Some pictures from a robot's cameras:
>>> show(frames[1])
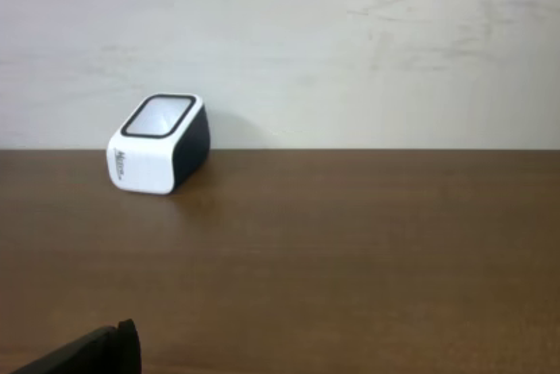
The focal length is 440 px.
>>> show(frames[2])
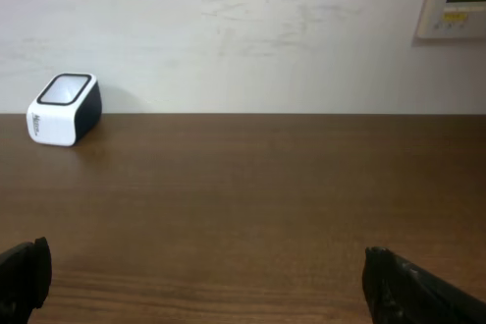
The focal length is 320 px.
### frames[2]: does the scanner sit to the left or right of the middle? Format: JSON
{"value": "left"}

